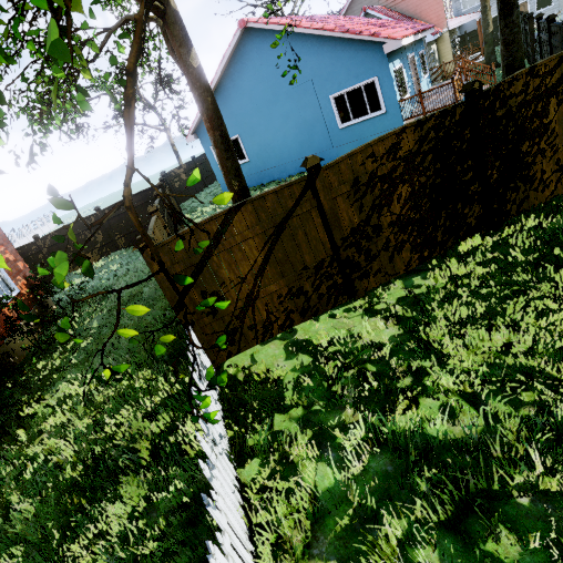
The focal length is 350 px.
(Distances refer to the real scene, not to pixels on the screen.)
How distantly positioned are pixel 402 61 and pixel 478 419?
16.2 m

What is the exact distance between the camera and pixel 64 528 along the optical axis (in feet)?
14.0

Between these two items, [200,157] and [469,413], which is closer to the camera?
[469,413]

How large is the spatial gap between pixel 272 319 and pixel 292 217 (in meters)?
1.79

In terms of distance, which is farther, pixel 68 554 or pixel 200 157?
pixel 200 157

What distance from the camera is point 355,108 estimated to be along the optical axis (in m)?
14.6

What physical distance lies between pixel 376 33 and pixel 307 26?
8.71 ft

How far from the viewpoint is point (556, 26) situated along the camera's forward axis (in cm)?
980

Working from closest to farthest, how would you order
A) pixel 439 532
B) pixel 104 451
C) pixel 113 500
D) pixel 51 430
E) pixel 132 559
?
pixel 439 532 → pixel 132 559 → pixel 113 500 → pixel 104 451 → pixel 51 430

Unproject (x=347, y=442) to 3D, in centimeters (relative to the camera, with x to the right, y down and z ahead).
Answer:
(67, 166, 388)

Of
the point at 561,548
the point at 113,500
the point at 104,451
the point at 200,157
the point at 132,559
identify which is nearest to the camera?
the point at 561,548

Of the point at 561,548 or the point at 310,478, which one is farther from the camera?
the point at 310,478

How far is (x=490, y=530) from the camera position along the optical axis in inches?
114

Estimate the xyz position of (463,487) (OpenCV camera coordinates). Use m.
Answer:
(1.55, 1.76, 3.33)

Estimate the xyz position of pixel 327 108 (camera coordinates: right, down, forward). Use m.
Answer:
(1.93, -7.49, 15.00)

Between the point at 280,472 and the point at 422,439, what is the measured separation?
153 cm

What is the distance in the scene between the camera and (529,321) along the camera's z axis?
477 cm

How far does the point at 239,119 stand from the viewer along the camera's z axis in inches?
665

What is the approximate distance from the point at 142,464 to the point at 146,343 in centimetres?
370

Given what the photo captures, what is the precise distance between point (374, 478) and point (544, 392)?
1.91 meters

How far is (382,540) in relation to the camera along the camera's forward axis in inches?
120

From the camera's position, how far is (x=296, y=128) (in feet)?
52.6

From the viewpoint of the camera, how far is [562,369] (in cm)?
389
